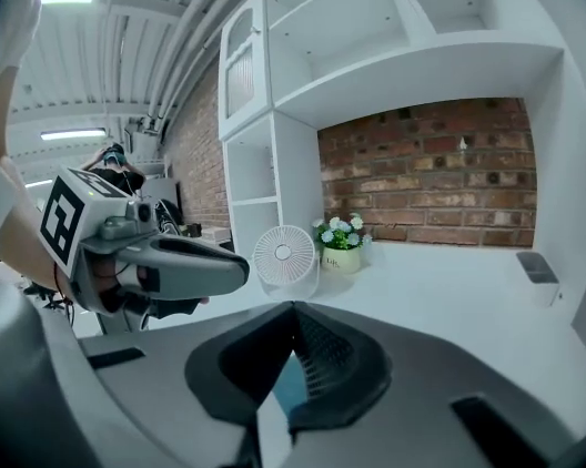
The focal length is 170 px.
Does the spot at (396,274) fall at a range of less than 0.2 m from the camera? (Y/N)
Answer: N
How far does the camera sit from the spot at (323,108)?
Answer: 0.406 m
Tell me the distance from the camera to the spot at (189,110).
Answer: 1.575 m
